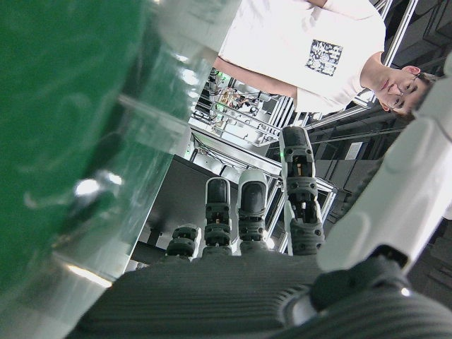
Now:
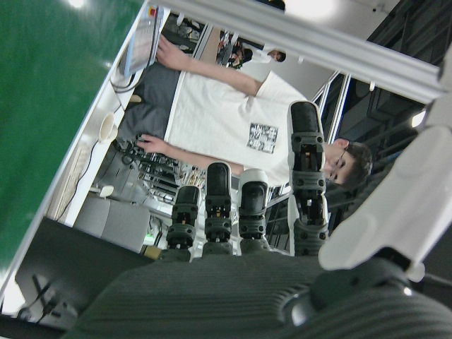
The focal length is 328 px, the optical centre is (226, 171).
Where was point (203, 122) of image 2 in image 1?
[261, 35]
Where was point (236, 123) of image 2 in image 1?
[297, 38]
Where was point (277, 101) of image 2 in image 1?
[346, 15]
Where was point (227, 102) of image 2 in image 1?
[290, 12]
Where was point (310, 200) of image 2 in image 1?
moved
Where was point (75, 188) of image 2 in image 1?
hidden
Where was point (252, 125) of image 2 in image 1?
[314, 42]
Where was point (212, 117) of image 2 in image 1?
[272, 30]
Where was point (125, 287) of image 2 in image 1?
on the gripper
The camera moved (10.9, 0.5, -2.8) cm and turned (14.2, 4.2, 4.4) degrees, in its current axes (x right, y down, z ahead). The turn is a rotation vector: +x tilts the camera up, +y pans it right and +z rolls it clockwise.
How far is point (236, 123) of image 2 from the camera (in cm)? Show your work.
Same point in image 1: (297, 38)
Lens distortion: small
Without the rotation = (297, 38) rotated by (-14.2, -4.2, -4.4) degrees = (262, 123)
Shift in x = 262 - 236 = 26 px
Pixels from centre = 262 - 226 = 36 px
Depth = (focal length × move right - pixels from centre × move ahead) / shift = (328 × 10.9 - 36 × (-2.8)) / 26 = (3575.2 - (-100.8)) / 26 = 3676 / 26 = 141.4 cm
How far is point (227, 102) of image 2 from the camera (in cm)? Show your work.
Same point in image 1: (290, 12)
Lens distortion: small
Without the rotation = (290, 12) rotated by (-14.2, -4.2, -4.4) degrees = (253, 101)
Shift in x = 253 - 227 = 26 px
Pixels from centre = 253 - 226 = 27 px
Depth = (focal length × move right - pixels from centre × move ahead) / shift = (328 × 10.9 - 27 × (-2.8)) / 26 = (3575.2 - (-75.6)) / 26 = 3650.8 / 26 = 140.4 cm
